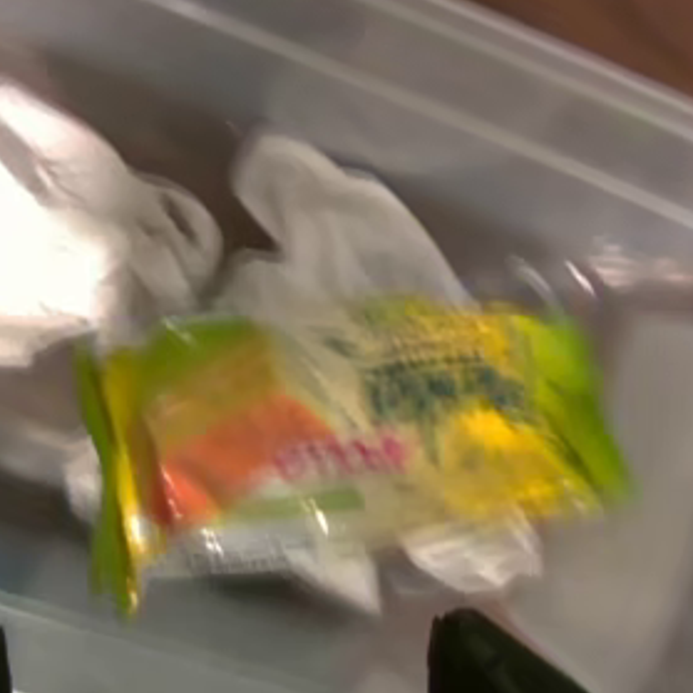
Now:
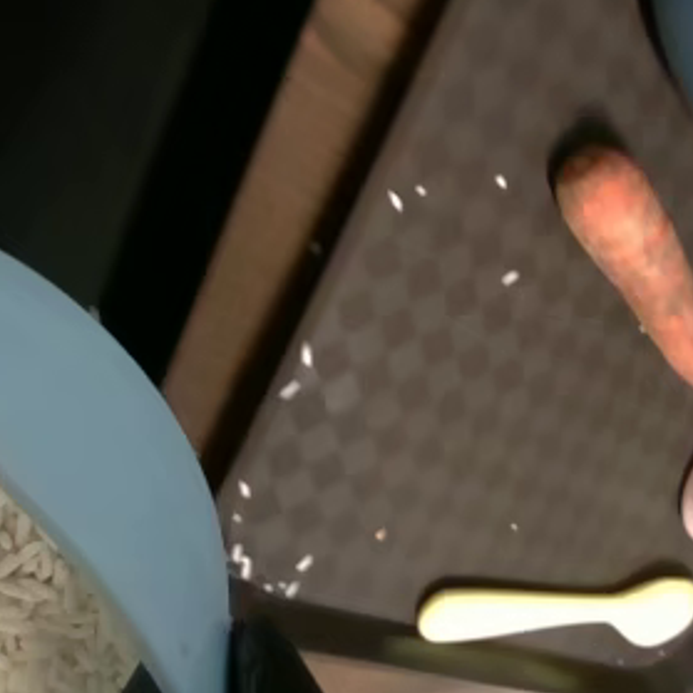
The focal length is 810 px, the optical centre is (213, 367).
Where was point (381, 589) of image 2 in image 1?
out of view
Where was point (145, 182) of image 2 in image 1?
out of view
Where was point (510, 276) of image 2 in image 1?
out of view
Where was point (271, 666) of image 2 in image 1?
on the gripper
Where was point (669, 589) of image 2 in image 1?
out of view
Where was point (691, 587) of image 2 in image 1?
out of view
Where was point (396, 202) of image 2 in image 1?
out of view
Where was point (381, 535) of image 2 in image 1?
out of view
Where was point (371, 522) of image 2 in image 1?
out of view
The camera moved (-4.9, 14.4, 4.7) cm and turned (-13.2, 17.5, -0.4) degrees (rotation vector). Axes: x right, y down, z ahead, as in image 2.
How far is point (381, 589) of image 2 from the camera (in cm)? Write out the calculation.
Same point in image 1: out of view, so can't triangulate
Estimated depth: about 29.8 cm
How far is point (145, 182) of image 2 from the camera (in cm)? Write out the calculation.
Same point in image 1: out of view, so can't triangulate
Estimated depth: about 21.8 cm
